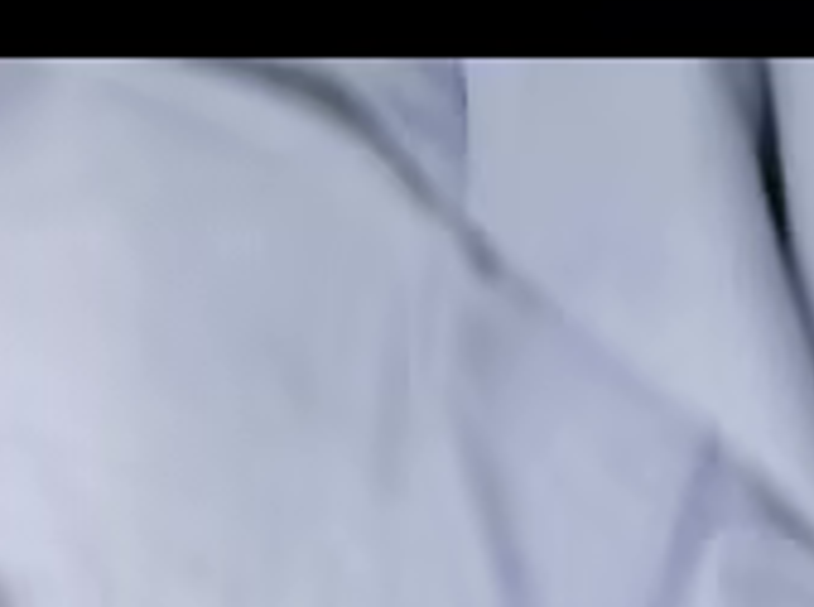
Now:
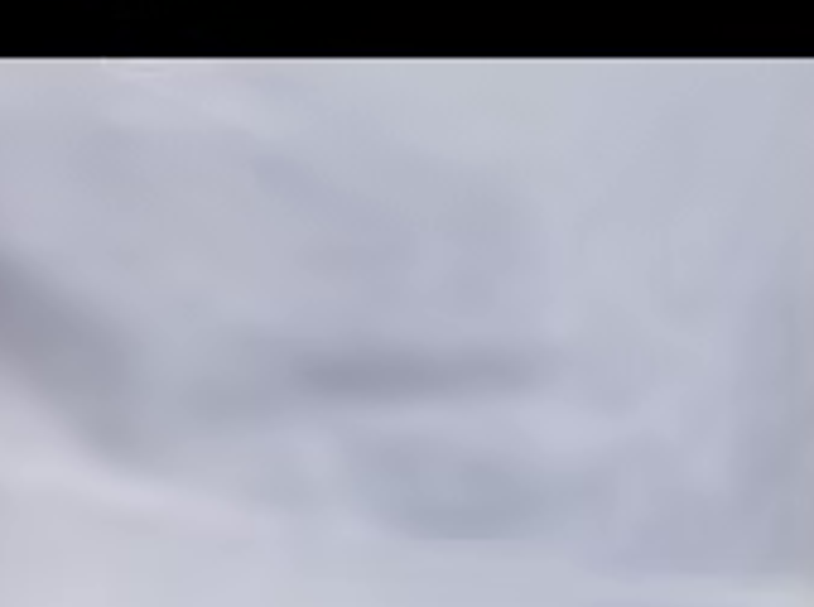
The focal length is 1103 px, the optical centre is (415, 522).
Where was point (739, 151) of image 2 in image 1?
out of view
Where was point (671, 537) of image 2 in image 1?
out of view
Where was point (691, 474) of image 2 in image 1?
out of view
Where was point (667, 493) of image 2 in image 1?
out of view
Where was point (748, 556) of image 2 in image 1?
out of view
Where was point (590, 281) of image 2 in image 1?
out of view
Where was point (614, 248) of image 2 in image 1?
out of view
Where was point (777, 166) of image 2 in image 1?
out of view
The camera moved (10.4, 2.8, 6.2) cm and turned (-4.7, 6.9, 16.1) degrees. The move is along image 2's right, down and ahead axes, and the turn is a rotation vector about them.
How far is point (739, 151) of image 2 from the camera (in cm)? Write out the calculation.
Match in image 1: out of view, so can't triangulate
Depth ≈ 22.8 cm
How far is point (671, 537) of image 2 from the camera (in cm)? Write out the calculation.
Match in image 1: out of view, so can't triangulate
Depth ≈ 27.2 cm
